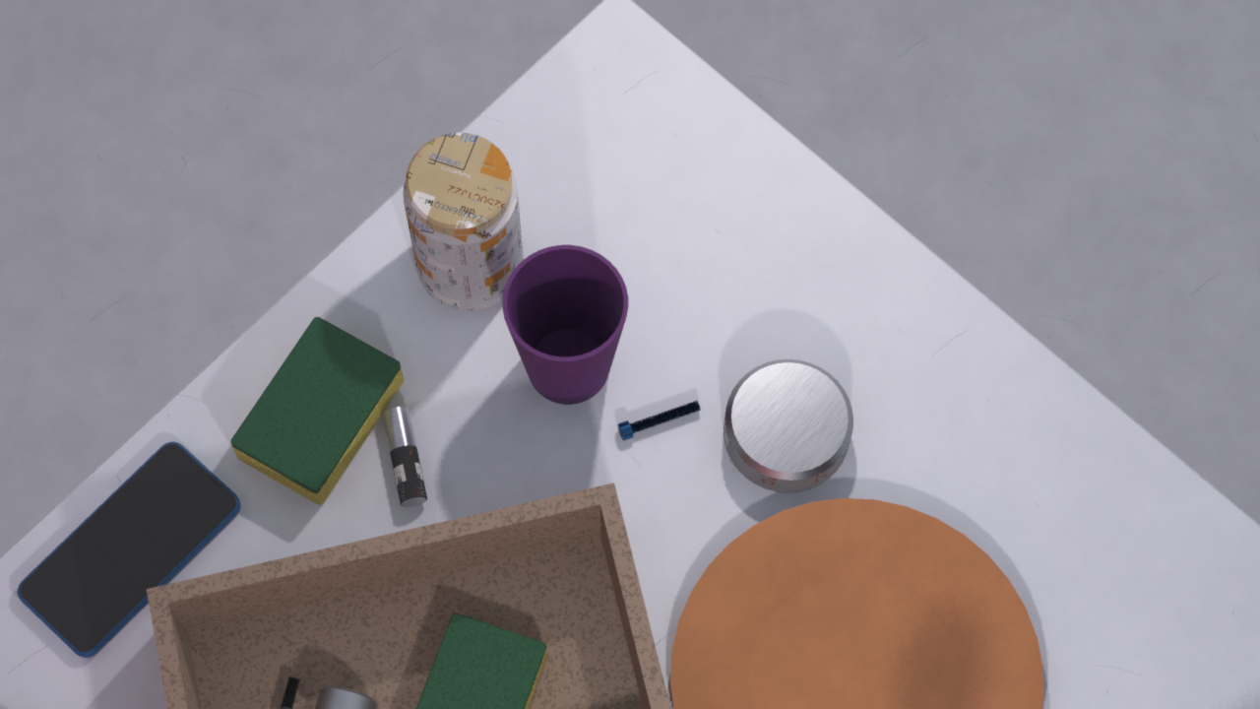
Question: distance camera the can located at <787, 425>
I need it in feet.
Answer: Roughly 5.2 feet.

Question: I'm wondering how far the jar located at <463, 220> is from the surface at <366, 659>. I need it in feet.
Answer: Roughly 1.0 feet.

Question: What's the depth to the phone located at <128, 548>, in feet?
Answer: Roughly 5.2 feet.

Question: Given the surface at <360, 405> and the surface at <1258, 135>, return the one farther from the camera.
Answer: The surface at <1258, 135>.

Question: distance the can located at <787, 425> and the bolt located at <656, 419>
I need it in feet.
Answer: Roughly 0.3 feet.

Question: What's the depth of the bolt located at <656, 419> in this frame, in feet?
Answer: Roughly 5.3 feet.

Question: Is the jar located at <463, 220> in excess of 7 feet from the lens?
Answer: No.

